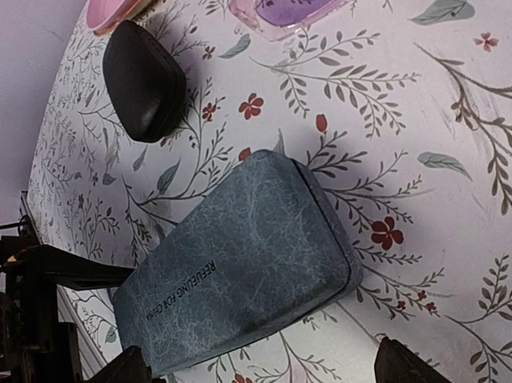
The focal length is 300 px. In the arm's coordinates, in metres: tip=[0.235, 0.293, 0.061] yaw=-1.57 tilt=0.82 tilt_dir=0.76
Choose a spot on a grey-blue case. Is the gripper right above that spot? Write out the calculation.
Grey-blue case: pixel (262, 254)
Going straight down, the gripper lands at: (327, 326)
Offset right in the picture ≈ -0.009 m
Offset up in the picture ≈ 0.037 m
Picture right, in the arm's axes = (cos(yaw), sin(yaw)) = (cos(-1.57), sin(-1.57)) = (0.001, -1.000)
Picture up, in the arm's axes = (-sin(yaw), cos(yaw)) = (1.000, 0.001)
Move = offset right × picture right + offset up × picture up = -0.009 × (0.001, -1.000) + 0.037 × (1.000, 0.001) = (0.037, 0.009) m
Goal = tip + move = (0.235, 0.293) + (0.037, 0.009) = (0.272, 0.302) m
Distance to move = √(0.037² + 0.009²) = 0.038 m
Lined up (within 0.02 m)? 0.038 ≥ 0.02, so no
